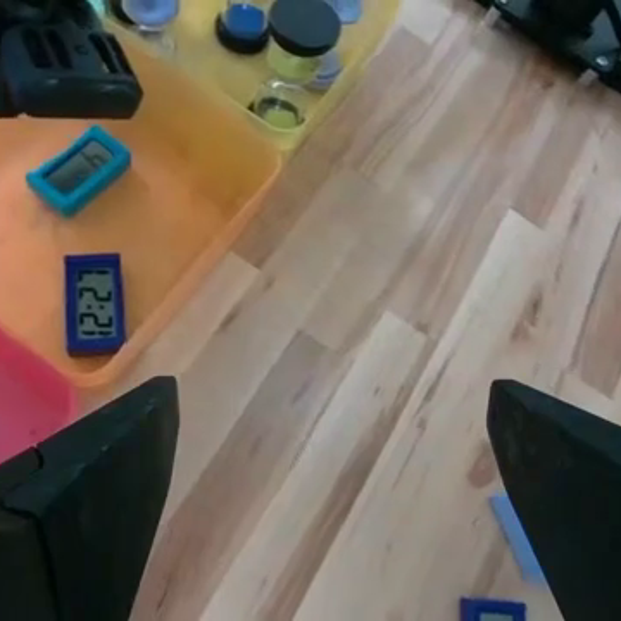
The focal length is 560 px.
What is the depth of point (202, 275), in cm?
37.1
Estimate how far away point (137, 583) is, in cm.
8.7
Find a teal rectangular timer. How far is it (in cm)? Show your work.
Pixel: (76, 175)
Endpoints: (45, 199), (114, 139)
Size in the image = √((114 − 45)² + (199 − 139)²) = 91 px
True size ≈ 6.3 cm
Distance = focal length × true size / size in the image = 560 × 6.3 / 91 = 38.8 cm
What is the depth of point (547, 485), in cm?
8.7
